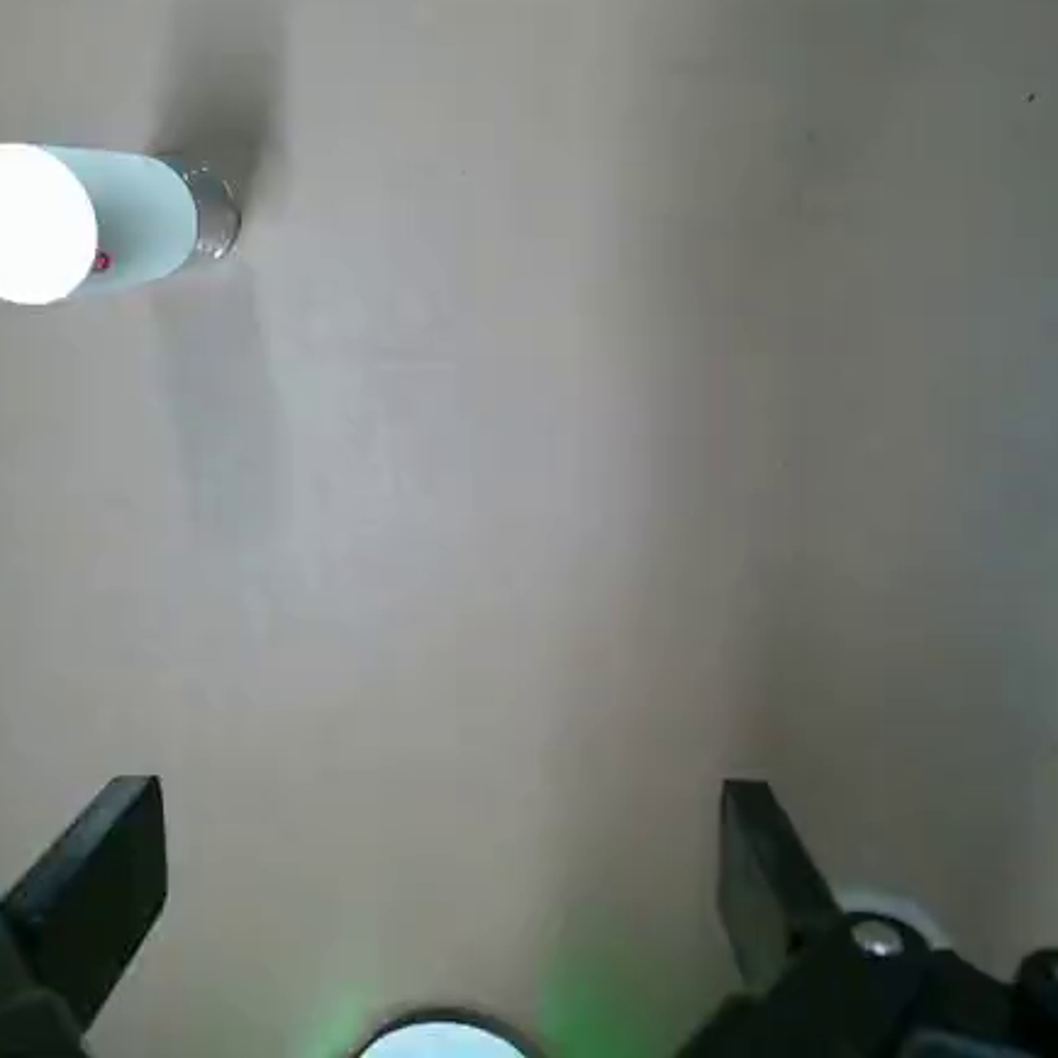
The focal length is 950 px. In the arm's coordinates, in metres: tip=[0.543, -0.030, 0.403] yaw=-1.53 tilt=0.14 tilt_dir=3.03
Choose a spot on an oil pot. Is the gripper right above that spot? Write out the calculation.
Oil pot: at (81, 225)
Going straight down, the gripper lands at: (511, 389)
Gap right in the image: about -0.158 m
Gap up in the image: about 0.093 m
Image right, in the arm's axes = (cos(yaw), sin(yaw)) = (cos(-1.53), sin(-1.53)) = (0.041, -0.999)
Image up, in the arm's axes = (-sin(yaw), cos(yaw)) = (0.999, 0.041)
Move = gap right * image right + gap up * image up = -0.158 * (0.041, -0.999) + 0.093 * (0.999, 0.041) = (0.086, 0.162) m
Target = tip + move = (0.543, -0.030) + (0.086, 0.162) = (0.629, 0.132) m
Length of the move = sqrt(0.086^2 + 0.162^2) = 0.183 m
Lined up (within 0.02 m)? 0.183 >= 0.02, so no
